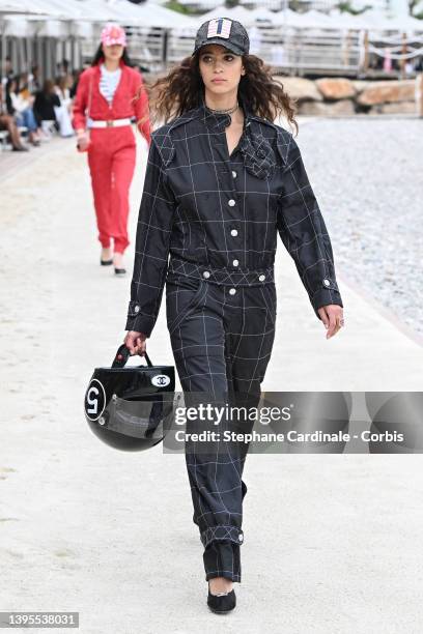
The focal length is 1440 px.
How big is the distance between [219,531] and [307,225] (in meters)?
0.99

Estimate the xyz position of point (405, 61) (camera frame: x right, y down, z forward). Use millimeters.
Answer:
(6557, -8620, 48562)

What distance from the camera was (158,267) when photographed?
4.31m

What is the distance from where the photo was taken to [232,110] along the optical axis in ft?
14.6

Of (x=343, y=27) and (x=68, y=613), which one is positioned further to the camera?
(x=343, y=27)

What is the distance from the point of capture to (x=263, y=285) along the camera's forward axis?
4340 millimetres

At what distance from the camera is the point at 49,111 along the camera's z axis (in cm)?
2908

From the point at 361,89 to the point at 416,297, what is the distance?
33067 millimetres

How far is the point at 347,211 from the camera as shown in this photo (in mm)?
16984

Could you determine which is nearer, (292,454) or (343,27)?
(292,454)

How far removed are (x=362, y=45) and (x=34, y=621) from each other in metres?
43.0

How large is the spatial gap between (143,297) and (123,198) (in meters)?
6.04

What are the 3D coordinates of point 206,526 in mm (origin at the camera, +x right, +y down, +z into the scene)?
(-13, 599, 4105)

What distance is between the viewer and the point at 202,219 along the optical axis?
425 cm

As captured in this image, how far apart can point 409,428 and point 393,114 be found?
3702 centimetres

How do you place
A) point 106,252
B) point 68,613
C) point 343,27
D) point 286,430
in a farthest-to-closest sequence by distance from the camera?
point 343,27 → point 106,252 → point 286,430 → point 68,613

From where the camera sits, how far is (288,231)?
14.4ft

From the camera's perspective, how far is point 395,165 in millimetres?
24609

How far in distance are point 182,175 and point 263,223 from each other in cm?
28

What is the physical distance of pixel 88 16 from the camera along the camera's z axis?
23.1m

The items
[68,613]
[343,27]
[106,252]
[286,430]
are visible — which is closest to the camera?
[68,613]

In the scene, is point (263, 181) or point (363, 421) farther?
point (363, 421)

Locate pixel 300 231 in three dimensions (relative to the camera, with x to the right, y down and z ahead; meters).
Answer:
(0.27, -0.26, 4.41)
